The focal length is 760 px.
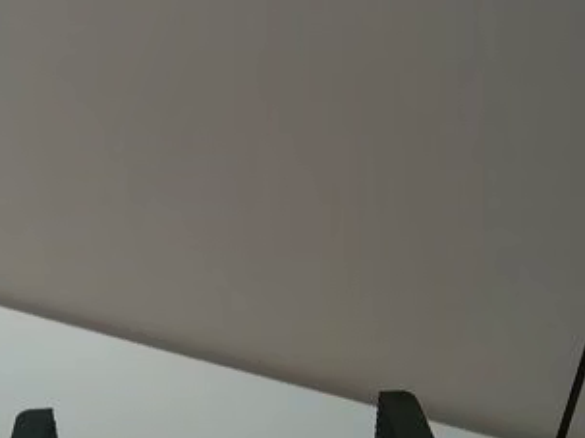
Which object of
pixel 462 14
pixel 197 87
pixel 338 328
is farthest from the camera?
pixel 338 328

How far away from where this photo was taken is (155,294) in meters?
0.489

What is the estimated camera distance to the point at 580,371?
0.458 meters

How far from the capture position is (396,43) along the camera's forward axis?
0.417m

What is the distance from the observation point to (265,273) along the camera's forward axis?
471mm

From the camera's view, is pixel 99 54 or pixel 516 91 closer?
pixel 516 91

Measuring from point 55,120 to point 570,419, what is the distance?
36.1cm

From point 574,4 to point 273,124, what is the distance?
16.6cm

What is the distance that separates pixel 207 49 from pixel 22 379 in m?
0.221

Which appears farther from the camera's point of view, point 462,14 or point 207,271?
point 207,271

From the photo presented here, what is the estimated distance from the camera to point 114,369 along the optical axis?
448 millimetres

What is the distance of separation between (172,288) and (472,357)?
0.188 meters

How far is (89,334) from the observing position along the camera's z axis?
47.9 cm

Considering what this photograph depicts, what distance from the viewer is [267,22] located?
42.5 centimetres

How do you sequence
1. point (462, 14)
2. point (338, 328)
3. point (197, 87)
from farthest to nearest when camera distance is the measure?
1. point (338, 328)
2. point (197, 87)
3. point (462, 14)

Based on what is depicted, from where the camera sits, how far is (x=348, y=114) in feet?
1.418

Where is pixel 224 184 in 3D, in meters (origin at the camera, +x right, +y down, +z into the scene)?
(-0.041, -0.021, 0.457)

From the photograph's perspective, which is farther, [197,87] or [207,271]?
[207,271]

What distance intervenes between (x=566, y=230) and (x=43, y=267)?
1.065ft

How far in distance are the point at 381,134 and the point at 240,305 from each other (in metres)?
0.140

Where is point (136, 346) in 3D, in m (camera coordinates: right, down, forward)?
(-0.100, 0.081, 0.473)

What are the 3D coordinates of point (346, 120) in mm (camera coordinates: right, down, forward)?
(29, -55, 434)

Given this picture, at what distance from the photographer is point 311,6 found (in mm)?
419
